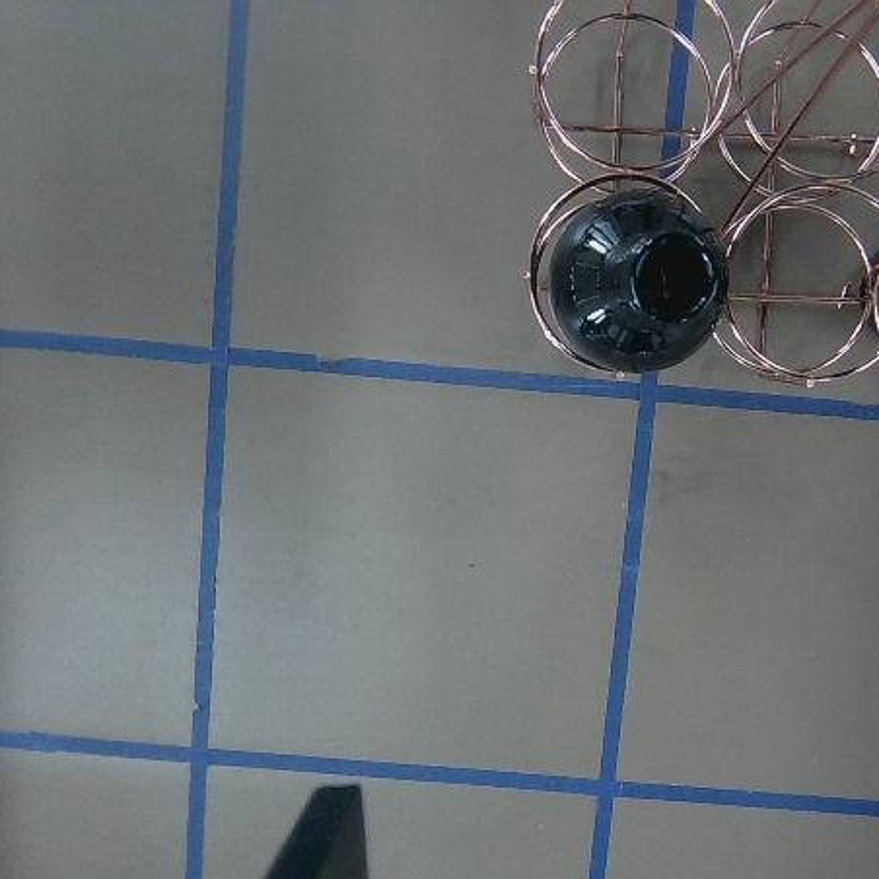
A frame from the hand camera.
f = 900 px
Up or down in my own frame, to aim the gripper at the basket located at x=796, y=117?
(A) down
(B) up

B

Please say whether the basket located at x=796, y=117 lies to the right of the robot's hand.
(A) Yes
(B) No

A

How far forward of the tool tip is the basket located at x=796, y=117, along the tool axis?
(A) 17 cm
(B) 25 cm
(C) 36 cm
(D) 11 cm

C

